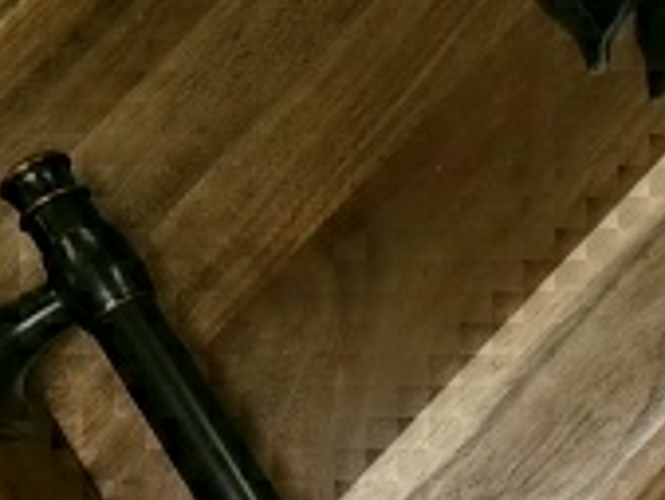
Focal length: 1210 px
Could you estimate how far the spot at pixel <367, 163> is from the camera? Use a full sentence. The z-distance from the camera to the spot at pixel <367, 163> is 44.7 centimetres.
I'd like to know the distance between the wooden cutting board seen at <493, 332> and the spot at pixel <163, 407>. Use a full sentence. distance from the wooden cutting board seen at <493, 332> to the spot at pixel <163, 407> is roughly 12.6 centimetres
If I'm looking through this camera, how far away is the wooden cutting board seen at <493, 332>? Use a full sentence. The wooden cutting board seen at <493, 332> has a depth from the camera of 43.1 centimetres.
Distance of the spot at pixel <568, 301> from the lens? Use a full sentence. Looking through the camera, the spot at pixel <568, 301> is about 42.9 centimetres away.
